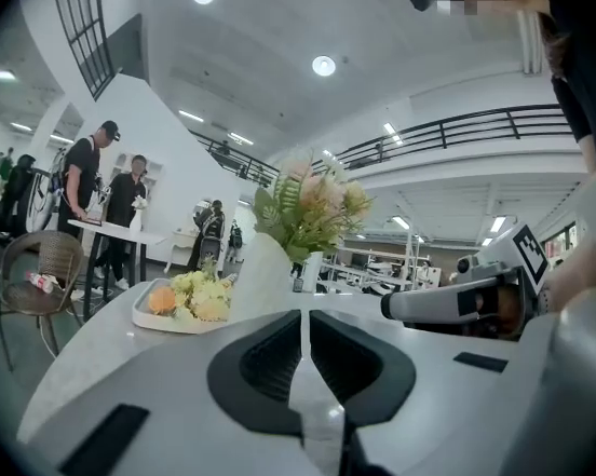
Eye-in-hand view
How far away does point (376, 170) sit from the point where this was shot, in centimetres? ~261.8 centimetres
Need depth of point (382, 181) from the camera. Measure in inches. ~103.6 inches
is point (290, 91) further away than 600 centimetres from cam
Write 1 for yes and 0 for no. 0
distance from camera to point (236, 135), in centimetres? ~606.5 centimetres
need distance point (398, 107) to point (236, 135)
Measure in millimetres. ~6152 millimetres
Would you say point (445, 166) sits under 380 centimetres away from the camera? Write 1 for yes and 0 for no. 1
